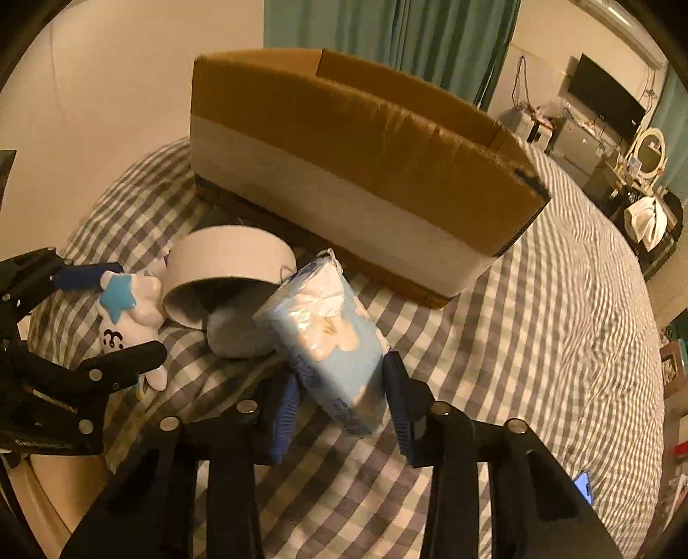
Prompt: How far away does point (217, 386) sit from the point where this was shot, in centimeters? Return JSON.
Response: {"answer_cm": 12.6}

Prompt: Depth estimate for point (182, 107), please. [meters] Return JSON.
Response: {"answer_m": 0.530}

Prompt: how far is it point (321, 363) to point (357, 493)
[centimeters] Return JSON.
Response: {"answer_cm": 7.2}

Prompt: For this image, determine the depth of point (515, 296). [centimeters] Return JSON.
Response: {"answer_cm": 17.5}

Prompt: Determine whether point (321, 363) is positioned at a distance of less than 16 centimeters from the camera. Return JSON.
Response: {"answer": true}

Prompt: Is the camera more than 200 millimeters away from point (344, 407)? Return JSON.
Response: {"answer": false}

